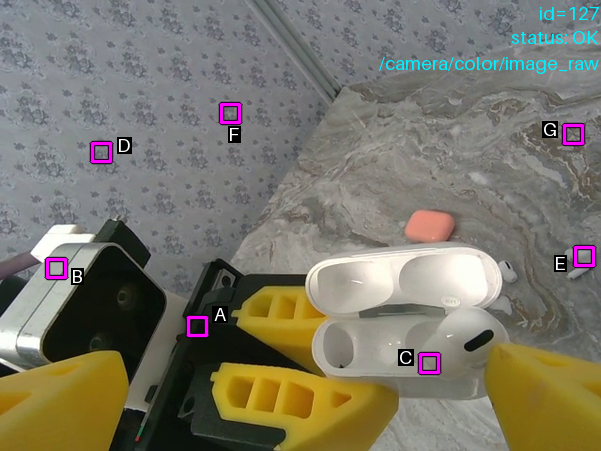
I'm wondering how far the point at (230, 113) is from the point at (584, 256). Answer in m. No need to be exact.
0.68
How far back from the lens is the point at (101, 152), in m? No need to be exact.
0.66
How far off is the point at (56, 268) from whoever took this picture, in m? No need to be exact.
0.12
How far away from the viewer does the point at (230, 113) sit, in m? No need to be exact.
0.80
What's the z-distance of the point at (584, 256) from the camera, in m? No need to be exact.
0.33
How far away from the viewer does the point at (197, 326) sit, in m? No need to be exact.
0.16
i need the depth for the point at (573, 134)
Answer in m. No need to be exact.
0.42
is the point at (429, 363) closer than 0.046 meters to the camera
no
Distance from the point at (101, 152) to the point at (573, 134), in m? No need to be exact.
0.72
